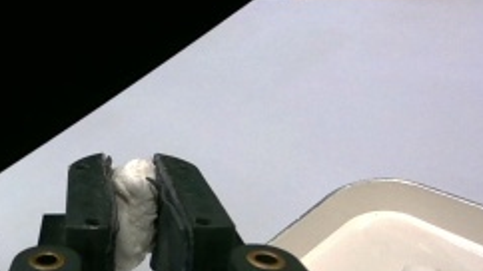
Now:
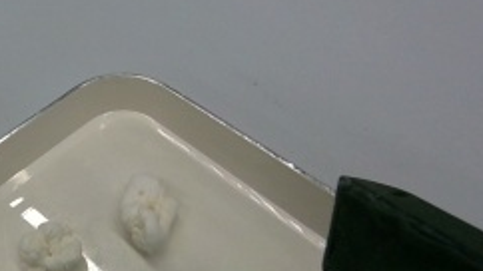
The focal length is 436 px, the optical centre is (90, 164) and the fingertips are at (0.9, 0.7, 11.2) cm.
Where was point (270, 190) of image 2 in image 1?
out of view
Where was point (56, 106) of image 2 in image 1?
[315, 212]
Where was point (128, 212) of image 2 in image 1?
out of view
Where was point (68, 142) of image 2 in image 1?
[329, 242]
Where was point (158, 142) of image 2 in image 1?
[425, 236]
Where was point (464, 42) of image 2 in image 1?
out of view
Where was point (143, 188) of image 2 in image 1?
out of view
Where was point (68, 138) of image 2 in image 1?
[328, 238]
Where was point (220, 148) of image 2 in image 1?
out of view
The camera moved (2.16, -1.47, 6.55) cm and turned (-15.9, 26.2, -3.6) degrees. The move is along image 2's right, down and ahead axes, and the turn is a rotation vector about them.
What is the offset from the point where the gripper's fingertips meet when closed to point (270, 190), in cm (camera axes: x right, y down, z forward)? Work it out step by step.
Match in image 1: out of view, so can't triangulate
Estimated depth: about 17.1 cm
Right of the camera = (x - centre x) * depth / focal length = (270 - 90) * 17.1 / 436 = 7.1 cm
Down from the camera = (y - centre y) * depth / focal length = (190 - 164) * 17.1 / 436 = 1.0 cm
From the fingertips = (right, down, depth) - fingertips = (7.1, 1.0, 17.1) - (0.9, 0.7, 11.2) = (6.2, 0.3, 5.9) cm
Would the fingertips close on that exact spot? no
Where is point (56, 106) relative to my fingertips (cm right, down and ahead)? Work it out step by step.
Match in image 1: (315, 212)
Lens distortion: small
Without the rotation = (315, 212) rotated by (15.9, -26.2, 3.6) degrees = (99, 96)
Parallax in x = 99 - 56 = 43 px
Pixels from centre = 99 - 90 = 9 px
Depth = (focal length * move right - pixels from centre * move ahead) / parallax = (436 * 2.16 - 9 * 6.55) / 43 = (941.76 - 58.95) / 43 = 882.81 / 43 = 20.5 cm
Right of the camera = (x - centre x) * depth / focal length = (56 - 90) * 20.5 / 436 = -1.6 cm
Down from the camera = (y - centre y) * depth / focal length = (106 - 164) * 20.5 / 436 = -2.7 cm
From the fingertips = (right, down, depth) - fingertips = (-1.6, -2.7, 20.5) - (0.9, 0.7, 11.2) = (-2.5, -3.4, 9.3) cm
Would the fingertips close on that exact spot? no
